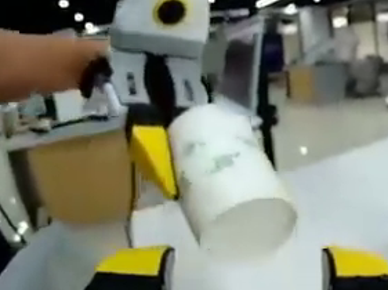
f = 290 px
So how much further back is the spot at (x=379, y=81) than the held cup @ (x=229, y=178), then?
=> ~4.73 m
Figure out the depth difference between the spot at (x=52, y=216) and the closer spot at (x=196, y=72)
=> ~1.82 m
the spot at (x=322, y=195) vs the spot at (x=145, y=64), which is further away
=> The spot at (x=322, y=195)
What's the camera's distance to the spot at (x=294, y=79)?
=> ~5.39 m
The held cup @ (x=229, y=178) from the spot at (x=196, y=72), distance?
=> ~0.13 m
